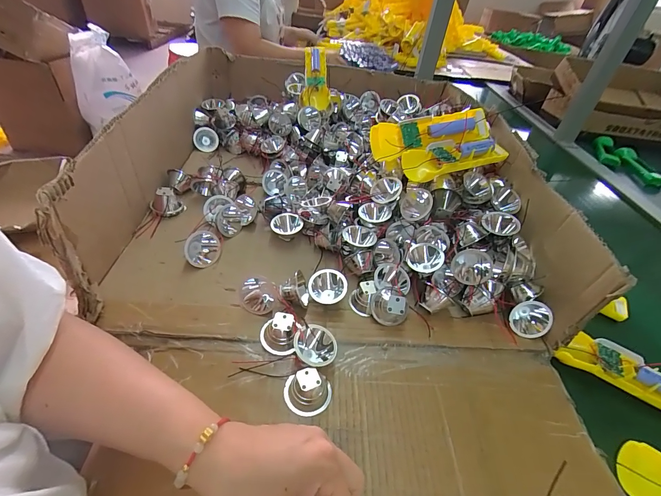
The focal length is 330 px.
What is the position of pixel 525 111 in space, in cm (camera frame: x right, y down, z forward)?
(50.1, -35.2, 85.3)

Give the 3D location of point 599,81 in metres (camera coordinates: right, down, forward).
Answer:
(0.550, -0.340, 0.680)

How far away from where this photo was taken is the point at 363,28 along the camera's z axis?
1028mm

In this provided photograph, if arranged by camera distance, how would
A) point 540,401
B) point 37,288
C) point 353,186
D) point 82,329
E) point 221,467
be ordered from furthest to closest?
point 353,186 > point 540,401 > point 82,329 > point 37,288 > point 221,467

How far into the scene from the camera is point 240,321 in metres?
0.35

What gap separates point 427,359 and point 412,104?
432mm

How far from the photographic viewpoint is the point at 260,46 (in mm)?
745

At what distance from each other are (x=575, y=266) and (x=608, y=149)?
1.905 feet

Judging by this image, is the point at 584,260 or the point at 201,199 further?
the point at 201,199

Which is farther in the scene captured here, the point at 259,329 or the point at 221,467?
the point at 259,329

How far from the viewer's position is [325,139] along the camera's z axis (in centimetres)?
55.8

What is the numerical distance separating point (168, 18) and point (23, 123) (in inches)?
39.16

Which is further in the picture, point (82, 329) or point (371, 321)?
point (371, 321)

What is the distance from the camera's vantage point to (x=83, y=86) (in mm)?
1091

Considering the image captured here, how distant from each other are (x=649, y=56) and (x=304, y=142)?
2.356 ft

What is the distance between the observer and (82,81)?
107.5cm

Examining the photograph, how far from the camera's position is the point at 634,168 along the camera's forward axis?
670 millimetres

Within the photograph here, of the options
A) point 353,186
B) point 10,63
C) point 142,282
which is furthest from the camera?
point 10,63

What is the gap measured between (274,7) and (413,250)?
636 millimetres

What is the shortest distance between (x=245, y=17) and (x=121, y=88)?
72.2cm

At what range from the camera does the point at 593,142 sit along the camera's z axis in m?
0.75

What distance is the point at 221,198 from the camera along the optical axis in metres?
0.45

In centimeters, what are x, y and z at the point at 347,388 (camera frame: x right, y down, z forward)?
(1.7, 13.7, 32.4)
